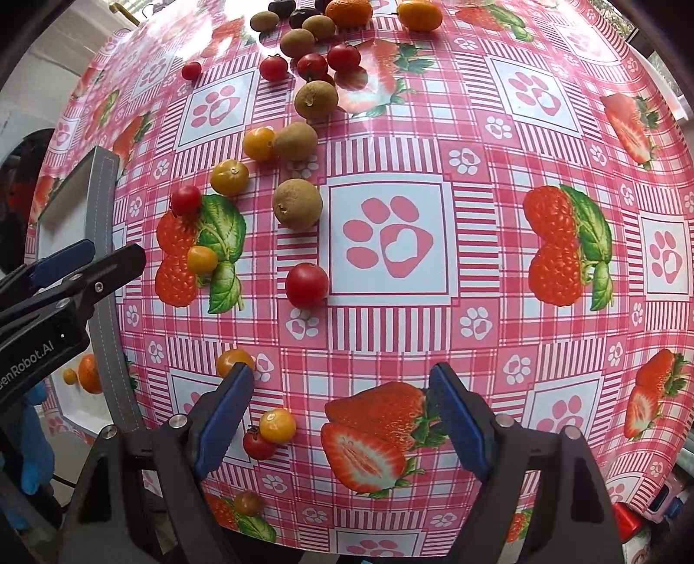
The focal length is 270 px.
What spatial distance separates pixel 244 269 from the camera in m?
0.18

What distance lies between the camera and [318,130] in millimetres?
165

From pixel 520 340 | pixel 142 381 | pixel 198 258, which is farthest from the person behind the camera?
pixel 142 381

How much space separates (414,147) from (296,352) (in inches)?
6.23

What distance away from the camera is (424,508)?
0.511ft

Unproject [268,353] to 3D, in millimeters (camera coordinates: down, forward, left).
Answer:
(39, 175, 49)

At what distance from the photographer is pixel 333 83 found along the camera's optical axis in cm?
16.2

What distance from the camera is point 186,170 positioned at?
0.612ft

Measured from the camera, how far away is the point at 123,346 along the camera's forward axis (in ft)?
0.68

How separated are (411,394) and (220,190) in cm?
19.3

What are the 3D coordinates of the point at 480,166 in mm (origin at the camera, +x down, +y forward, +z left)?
(-88, 147, -95)

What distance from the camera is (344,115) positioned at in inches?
6.37

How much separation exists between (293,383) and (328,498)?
10.6 centimetres

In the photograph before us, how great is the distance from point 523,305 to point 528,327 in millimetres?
15

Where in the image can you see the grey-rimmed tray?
[102,208]

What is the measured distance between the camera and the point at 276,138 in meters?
0.16

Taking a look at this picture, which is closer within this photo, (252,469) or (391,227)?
(391,227)

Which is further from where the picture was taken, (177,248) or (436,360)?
(177,248)
